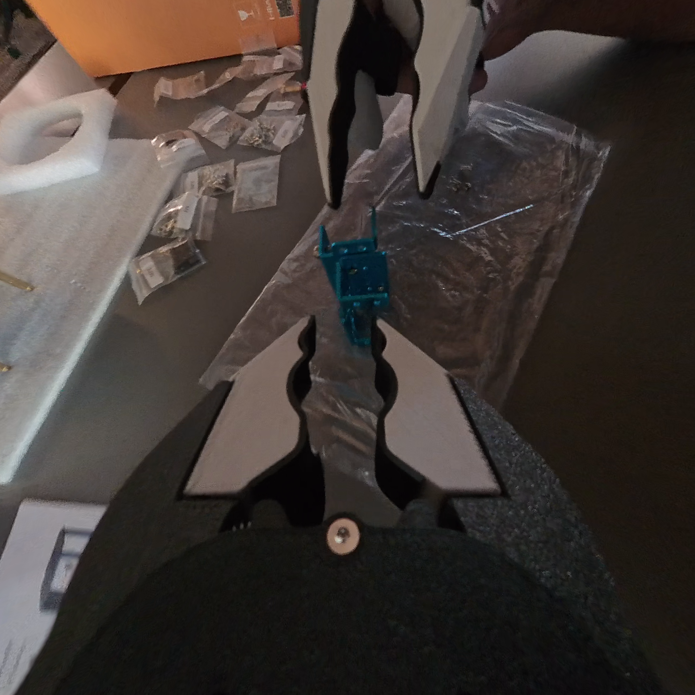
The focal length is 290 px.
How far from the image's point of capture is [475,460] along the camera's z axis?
69 millimetres

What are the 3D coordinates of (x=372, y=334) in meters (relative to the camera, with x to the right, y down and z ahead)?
(0.012, -0.006, 0.136)

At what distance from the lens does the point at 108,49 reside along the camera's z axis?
0.330 meters

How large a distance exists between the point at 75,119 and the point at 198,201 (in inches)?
9.05

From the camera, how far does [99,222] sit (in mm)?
261

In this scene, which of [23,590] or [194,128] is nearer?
[23,590]

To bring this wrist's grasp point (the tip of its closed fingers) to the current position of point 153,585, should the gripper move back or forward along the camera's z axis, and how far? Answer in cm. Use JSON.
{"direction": "back", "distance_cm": 10.7}

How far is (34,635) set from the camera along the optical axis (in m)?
0.157

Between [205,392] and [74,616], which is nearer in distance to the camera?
[74,616]

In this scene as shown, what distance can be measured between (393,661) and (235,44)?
1.599 feet

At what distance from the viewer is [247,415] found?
81mm

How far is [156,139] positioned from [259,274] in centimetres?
19.6

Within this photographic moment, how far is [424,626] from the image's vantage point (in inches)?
1.64

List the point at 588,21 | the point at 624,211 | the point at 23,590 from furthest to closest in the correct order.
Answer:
1. the point at 588,21
2. the point at 624,211
3. the point at 23,590

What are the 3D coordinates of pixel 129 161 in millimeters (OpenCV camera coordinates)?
(-212, -181, 284)

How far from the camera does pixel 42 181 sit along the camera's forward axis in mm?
281

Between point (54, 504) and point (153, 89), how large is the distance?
420 mm

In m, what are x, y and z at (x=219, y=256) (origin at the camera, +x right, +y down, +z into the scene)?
(-0.103, -0.073, 0.234)

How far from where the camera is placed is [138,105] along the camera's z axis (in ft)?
1.066

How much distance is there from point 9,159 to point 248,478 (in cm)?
45.1

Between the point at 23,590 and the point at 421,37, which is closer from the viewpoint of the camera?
the point at 421,37

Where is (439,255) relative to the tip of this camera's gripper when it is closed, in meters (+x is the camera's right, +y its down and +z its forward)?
(0.065, -0.051, 0.054)

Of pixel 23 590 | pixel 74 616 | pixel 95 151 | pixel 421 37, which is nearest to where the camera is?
pixel 74 616

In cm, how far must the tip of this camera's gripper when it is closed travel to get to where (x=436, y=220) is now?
12.2

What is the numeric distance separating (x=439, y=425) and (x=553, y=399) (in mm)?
126

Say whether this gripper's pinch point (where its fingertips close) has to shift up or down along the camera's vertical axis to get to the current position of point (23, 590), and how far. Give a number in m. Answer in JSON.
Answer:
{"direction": "down", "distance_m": 0.153}

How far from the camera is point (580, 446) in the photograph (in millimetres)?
155
